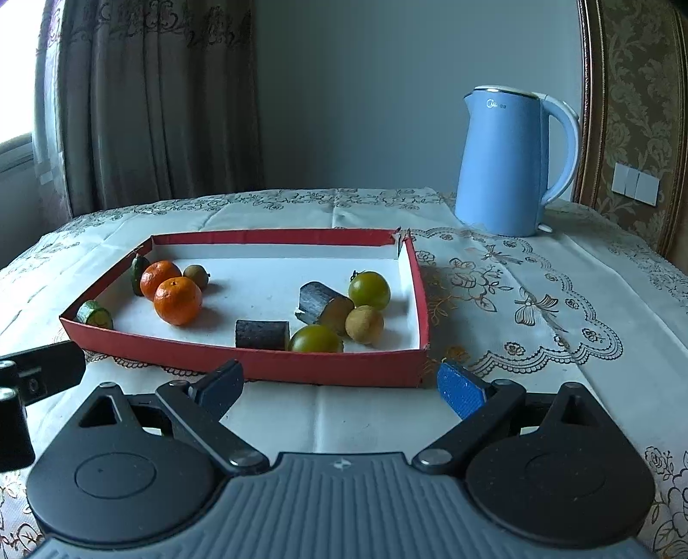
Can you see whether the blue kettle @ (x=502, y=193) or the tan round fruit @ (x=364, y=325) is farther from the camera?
the blue kettle

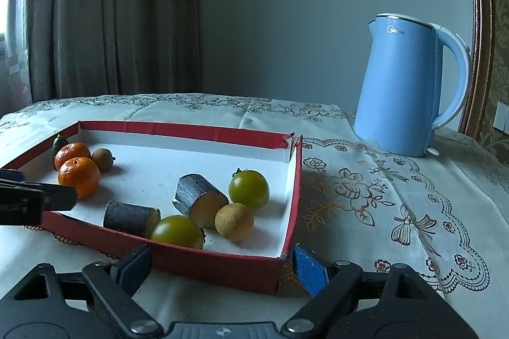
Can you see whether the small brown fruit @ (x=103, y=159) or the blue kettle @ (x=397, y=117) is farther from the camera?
the blue kettle

